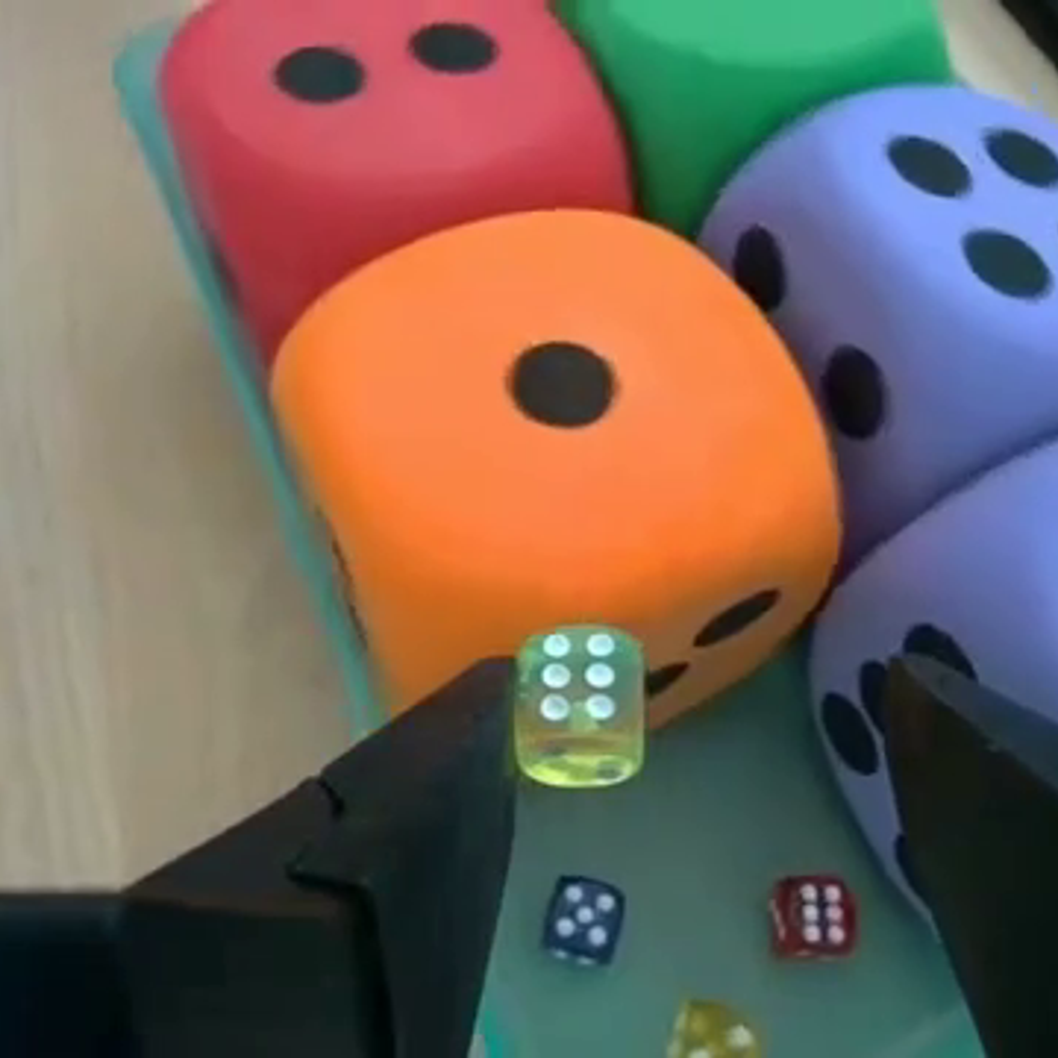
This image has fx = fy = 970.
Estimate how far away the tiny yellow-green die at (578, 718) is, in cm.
11.4
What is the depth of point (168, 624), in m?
0.209
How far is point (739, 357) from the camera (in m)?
0.160
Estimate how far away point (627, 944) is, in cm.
18.4
